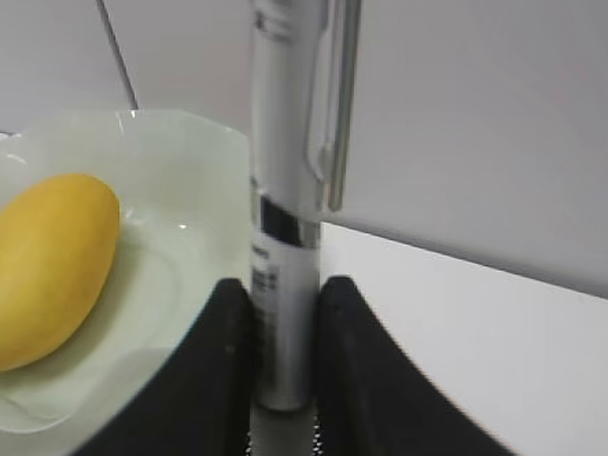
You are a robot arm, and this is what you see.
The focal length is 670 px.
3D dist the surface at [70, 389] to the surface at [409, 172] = 206 millimeters
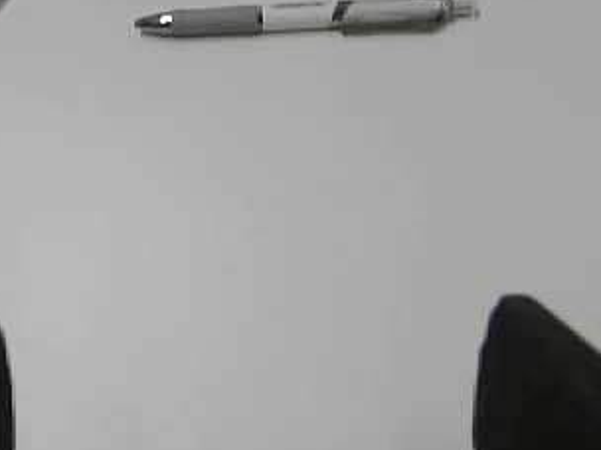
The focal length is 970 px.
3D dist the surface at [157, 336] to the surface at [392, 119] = 130 millimeters
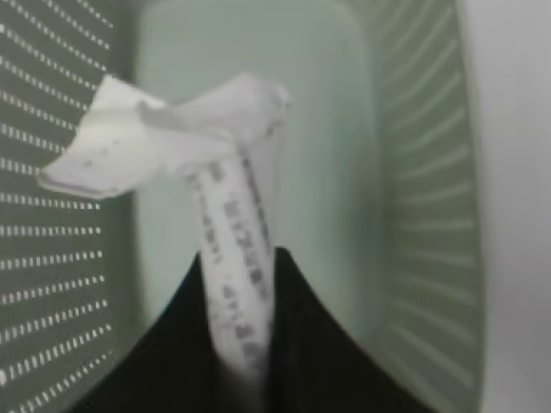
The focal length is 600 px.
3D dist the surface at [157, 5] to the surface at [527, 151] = 179 millimeters
